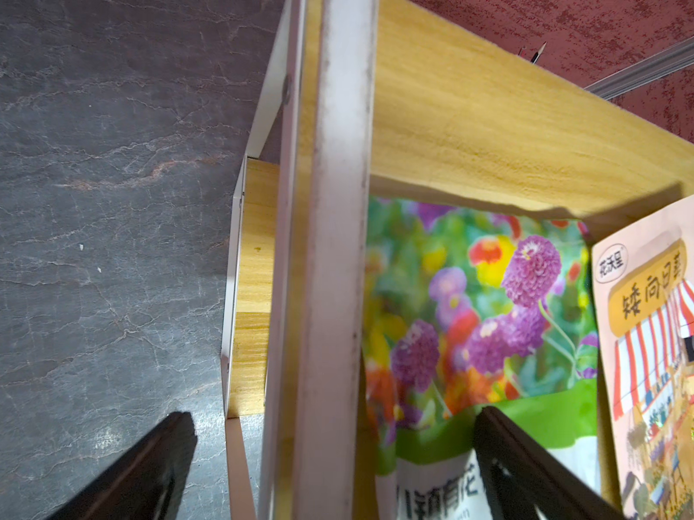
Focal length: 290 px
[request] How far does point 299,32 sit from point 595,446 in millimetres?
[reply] 170 mm
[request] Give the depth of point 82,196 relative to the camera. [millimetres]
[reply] 309 mm
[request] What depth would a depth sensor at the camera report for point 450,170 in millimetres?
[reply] 98 mm
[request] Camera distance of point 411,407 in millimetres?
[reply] 81 mm
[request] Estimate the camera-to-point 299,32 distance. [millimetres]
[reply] 77 mm
